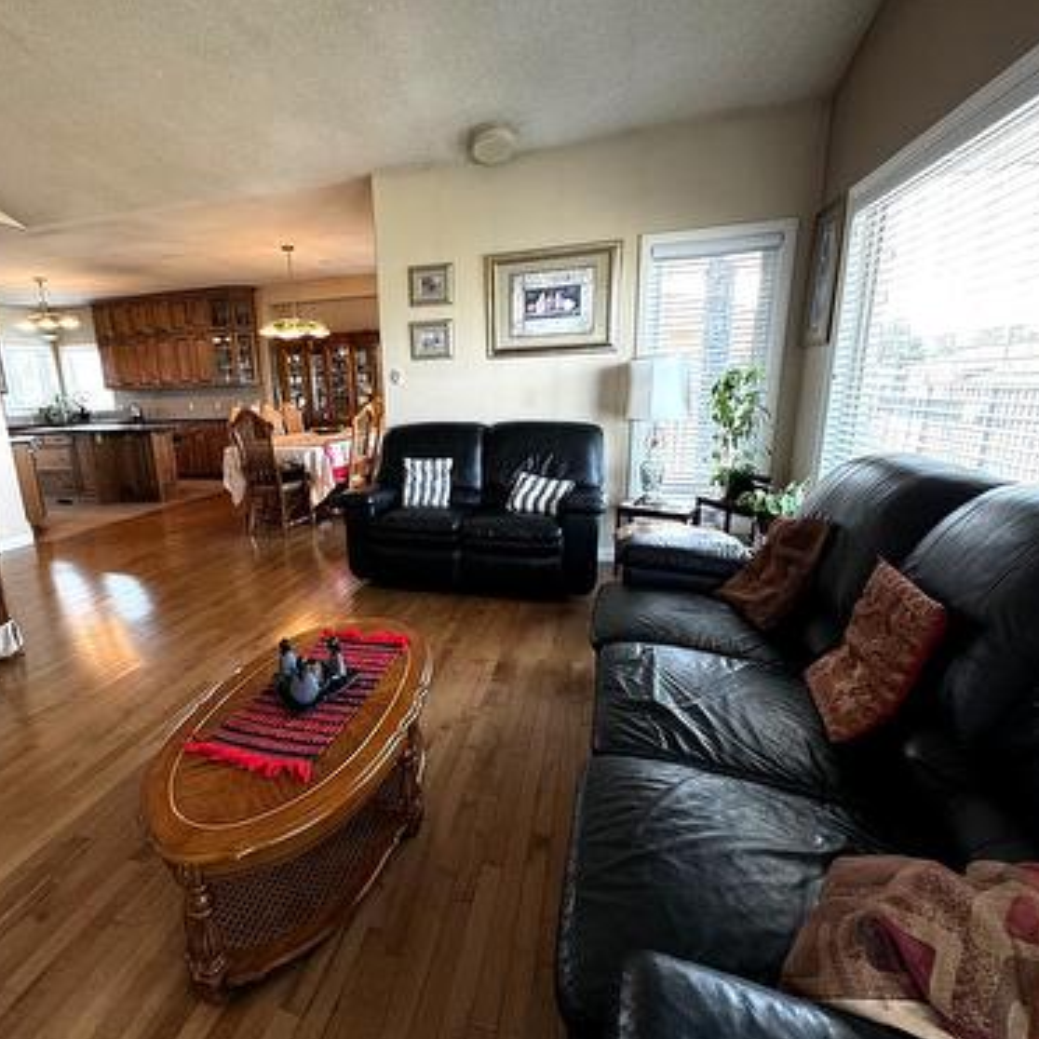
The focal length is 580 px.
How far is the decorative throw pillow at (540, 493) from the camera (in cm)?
343.6
